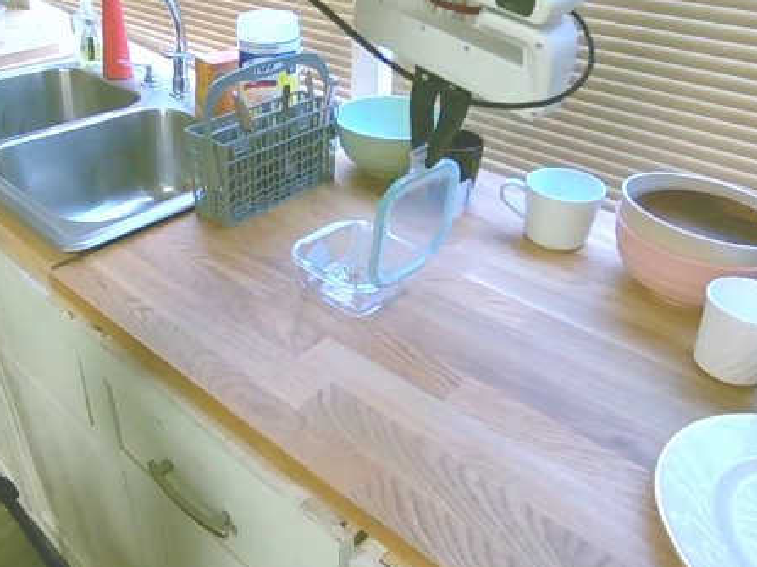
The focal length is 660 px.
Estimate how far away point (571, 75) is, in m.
0.498
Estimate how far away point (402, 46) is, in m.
0.566
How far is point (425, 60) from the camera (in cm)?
55.5
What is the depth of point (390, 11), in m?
0.559
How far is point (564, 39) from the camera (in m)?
0.469
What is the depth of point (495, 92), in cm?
52.0
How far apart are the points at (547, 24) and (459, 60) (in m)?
0.084
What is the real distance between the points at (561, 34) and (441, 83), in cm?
12.6
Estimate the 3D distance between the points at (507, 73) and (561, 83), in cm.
4.0
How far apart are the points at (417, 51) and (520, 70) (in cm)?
9.7
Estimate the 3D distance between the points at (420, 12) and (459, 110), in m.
0.090
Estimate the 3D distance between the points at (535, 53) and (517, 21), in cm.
2.8
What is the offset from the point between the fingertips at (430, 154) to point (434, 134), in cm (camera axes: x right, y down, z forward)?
-0.2, -1.5, -3.0
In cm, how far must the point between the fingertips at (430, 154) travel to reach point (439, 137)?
3.4
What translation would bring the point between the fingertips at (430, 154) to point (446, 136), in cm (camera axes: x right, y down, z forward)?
0.8, -1.3, -3.4
